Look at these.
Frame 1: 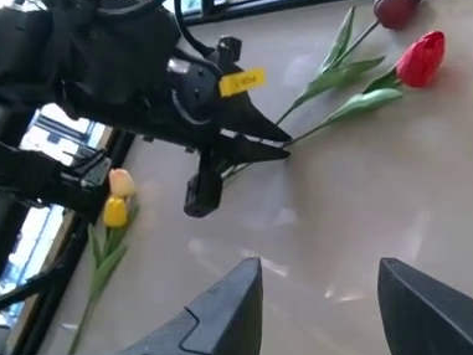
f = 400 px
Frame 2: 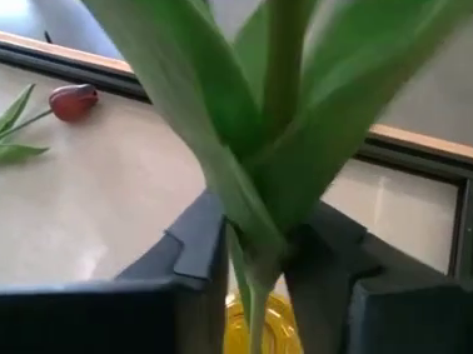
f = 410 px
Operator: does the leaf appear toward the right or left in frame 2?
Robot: Right.
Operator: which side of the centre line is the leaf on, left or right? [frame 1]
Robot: Right.
